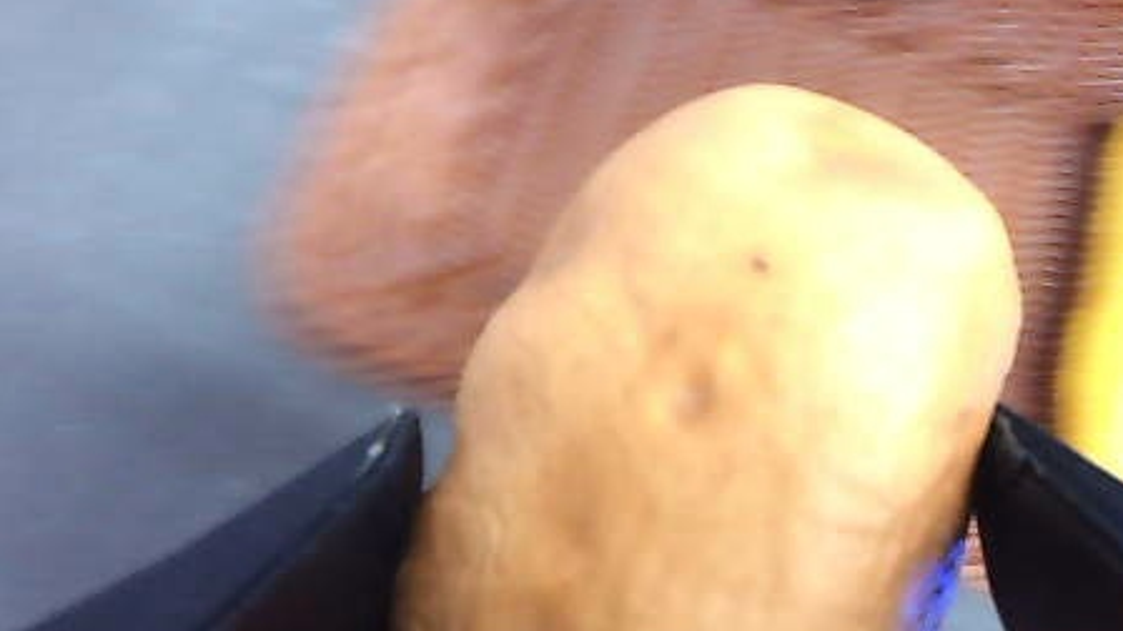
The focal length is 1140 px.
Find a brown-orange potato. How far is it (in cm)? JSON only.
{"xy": [718, 439], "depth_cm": 10.2}
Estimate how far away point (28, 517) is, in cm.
44.2
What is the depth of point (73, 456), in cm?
45.4
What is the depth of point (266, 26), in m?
0.556
